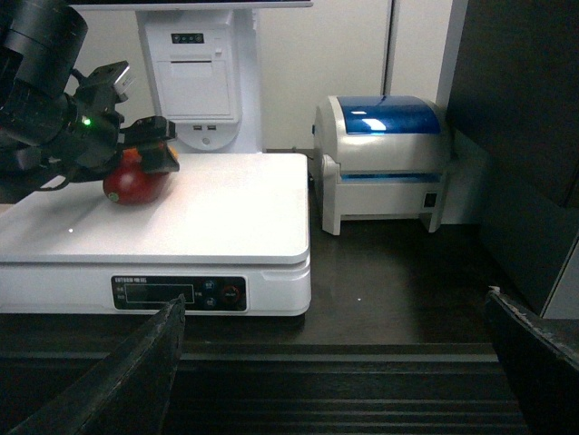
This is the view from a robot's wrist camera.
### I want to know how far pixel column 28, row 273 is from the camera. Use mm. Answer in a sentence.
Pixel column 28, row 273 is at a depth of 359 millimeters.

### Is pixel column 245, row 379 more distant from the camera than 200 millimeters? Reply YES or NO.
YES

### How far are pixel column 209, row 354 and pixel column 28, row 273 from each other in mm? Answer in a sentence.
The real-world distance between pixel column 209, row 354 and pixel column 28, row 273 is approximately 192 millimeters.

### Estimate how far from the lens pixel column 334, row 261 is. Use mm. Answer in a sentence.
The camera sees pixel column 334, row 261 at a depth of 487 millimeters.

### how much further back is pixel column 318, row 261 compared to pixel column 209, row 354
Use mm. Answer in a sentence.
Taking pixel column 209, row 354 as the reference, pixel column 318, row 261 is farther away by 120 millimeters.

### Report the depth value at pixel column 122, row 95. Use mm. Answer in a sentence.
The photo places pixel column 122, row 95 at a depth of 381 millimeters.

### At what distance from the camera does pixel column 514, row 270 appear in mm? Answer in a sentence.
The camera sees pixel column 514, row 270 at a depth of 437 millimeters.

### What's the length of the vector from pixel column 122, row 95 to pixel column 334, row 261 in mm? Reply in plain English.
Straight-line distance, pixel column 122, row 95 to pixel column 334, row 261: 312 millimeters.

